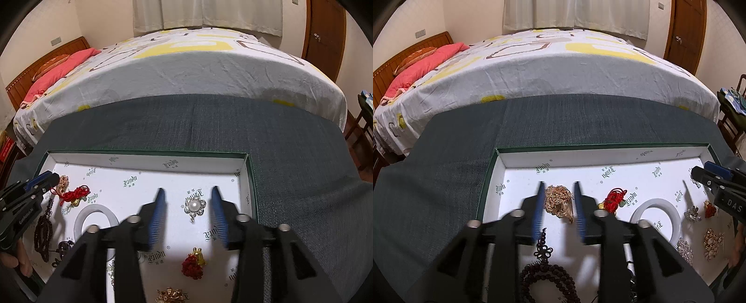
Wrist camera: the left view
Estimate the distance from the camera to the red-and-gold charm near (195, 264).
Answer: Approx. 3.7 inches.
Is the spot at pixel (145, 232) more than 5 inches from where the picture was taken? (Y/N)
Answer: N.
What's the spatial distance between the dark cloth near (210, 123) and the pearl flower brooch near (195, 206)?
Answer: Approx. 5.5 inches.
The spot at pixel (140, 124) vs the spot at pixel (297, 207): how much deeper into the scene is the first?
Answer: Approx. 4.9 inches.
